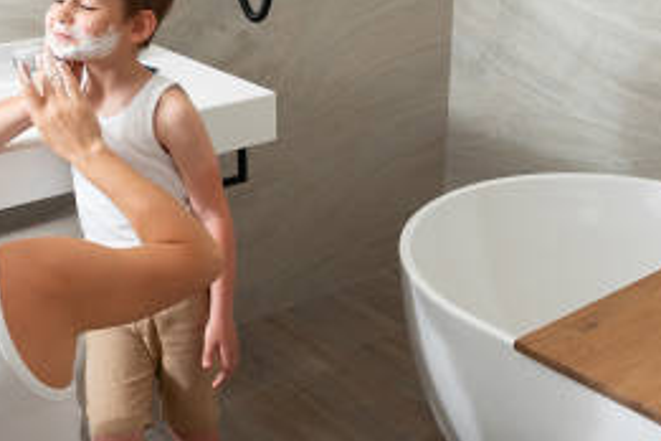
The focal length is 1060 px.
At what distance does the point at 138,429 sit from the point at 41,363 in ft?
2.44

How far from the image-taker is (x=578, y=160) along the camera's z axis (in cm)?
283

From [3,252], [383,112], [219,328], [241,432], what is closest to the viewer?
[3,252]

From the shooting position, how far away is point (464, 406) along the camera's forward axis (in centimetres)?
197

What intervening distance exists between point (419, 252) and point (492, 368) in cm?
43

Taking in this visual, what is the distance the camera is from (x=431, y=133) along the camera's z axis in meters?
3.13

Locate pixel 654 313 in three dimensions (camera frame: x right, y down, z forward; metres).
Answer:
(0.59, 0.17, 1.90)

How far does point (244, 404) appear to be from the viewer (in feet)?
8.47

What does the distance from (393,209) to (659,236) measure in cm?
88

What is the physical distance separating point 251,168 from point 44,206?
650 millimetres

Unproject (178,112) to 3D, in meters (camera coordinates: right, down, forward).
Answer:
(-0.24, -0.17, 1.65)

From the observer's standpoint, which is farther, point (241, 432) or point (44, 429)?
point (241, 432)

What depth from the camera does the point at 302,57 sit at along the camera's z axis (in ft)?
8.97

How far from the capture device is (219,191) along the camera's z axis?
5.60 ft

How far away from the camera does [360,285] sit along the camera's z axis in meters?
3.15

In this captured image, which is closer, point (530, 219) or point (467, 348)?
point (467, 348)

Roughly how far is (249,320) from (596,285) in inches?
37.7

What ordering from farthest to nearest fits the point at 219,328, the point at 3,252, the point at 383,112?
1. the point at 383,112
2. the point at 219,328
3. the point at 3,252

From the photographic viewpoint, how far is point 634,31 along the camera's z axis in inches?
101

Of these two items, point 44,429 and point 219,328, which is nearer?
point 44,429

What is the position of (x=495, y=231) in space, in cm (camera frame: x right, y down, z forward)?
(39, 3, 250)

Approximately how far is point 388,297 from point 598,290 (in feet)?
2.31

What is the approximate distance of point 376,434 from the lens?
2.46 metres
